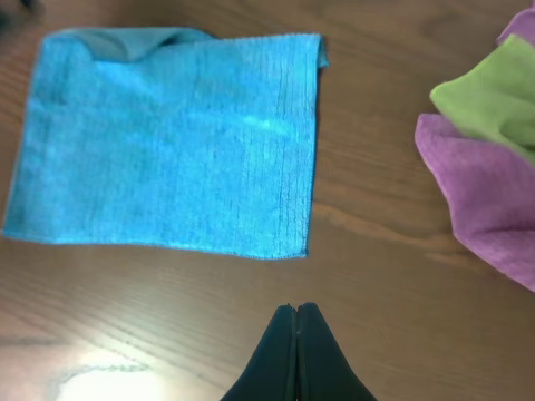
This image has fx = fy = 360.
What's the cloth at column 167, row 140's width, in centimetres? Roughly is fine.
Looks like 32 cm.
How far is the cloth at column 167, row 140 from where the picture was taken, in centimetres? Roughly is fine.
It's 39 cm away.
